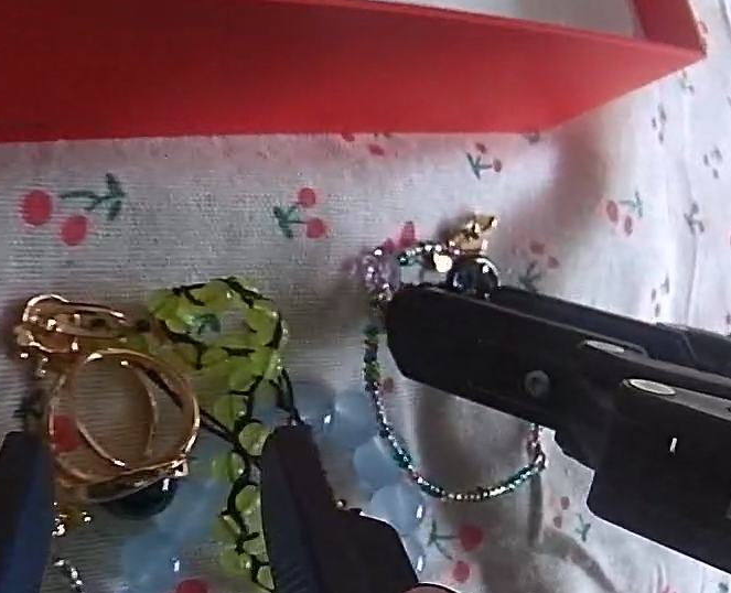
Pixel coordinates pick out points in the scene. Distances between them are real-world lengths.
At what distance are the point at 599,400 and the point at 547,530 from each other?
0.256 feet

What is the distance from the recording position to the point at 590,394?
12.9 centimetres

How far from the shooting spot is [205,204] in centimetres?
15.2

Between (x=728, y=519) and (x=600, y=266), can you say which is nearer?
(x=728, y=519)

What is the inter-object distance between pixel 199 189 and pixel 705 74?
0.216 meters

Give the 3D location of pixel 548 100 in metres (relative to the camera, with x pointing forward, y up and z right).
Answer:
(0.187, 0.045, 0.045)

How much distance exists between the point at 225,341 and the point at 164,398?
15mm

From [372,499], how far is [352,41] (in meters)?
0.094

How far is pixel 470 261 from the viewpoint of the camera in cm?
19.5

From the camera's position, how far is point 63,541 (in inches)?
5.09

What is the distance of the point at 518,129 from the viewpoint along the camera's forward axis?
208 mm

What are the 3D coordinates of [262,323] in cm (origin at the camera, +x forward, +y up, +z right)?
(15.0, -0.5, -1.9)

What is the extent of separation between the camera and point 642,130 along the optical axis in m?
0.242

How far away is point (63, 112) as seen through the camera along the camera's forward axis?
12.1 cm

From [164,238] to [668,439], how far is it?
0.094m

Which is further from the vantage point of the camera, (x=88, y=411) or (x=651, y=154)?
(x=651, y=154)

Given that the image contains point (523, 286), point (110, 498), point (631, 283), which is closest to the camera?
point (110, 498)

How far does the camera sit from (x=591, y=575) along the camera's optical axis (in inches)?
7.73

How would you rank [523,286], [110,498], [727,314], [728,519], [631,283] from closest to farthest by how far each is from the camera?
[728,519] < [110,498] < [523,286] < [631,283] < [727,314]

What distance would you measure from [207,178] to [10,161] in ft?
0.126

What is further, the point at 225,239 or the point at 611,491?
the point at 225,239

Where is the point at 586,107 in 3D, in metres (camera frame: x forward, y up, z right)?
(0.203, 0.047, 0.059)

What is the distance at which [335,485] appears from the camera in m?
0.165
